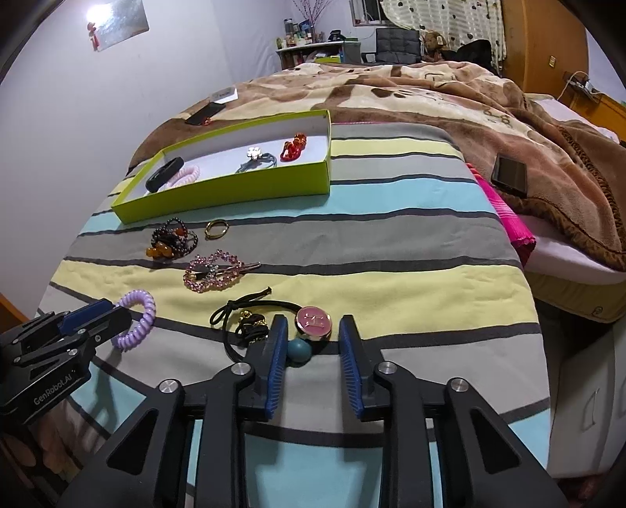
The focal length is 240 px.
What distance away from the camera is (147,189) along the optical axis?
0.950ft

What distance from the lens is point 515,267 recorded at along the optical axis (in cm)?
12.7

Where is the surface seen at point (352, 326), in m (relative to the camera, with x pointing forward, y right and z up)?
(0.106, 0.019, -0.029)

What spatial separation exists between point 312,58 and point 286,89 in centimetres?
165.5

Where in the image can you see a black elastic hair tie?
[250, 330]

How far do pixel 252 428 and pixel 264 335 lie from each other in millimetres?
52

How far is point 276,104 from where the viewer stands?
649mm

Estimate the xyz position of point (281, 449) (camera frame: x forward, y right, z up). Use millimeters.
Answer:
(90, -15, -90)

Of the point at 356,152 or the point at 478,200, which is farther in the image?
the point at 356,152

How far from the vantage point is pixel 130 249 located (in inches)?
8.15

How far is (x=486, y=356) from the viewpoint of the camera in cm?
9.9

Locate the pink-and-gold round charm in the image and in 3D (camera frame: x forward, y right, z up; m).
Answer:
[314,321], at (0.125, 0.002, -0.031)

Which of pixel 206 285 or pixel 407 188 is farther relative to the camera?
pixel 407 188

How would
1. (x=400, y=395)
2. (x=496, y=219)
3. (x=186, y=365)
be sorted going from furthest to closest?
(x=496, y=219) > (x=186, y=365) > (x=400, y=395)

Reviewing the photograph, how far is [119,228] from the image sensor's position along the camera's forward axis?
0.24 meters

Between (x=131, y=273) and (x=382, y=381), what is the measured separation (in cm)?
22.3

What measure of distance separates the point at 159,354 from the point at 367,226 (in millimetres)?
172

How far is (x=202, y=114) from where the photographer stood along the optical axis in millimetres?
693

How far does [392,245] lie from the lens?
15.6 centimetres
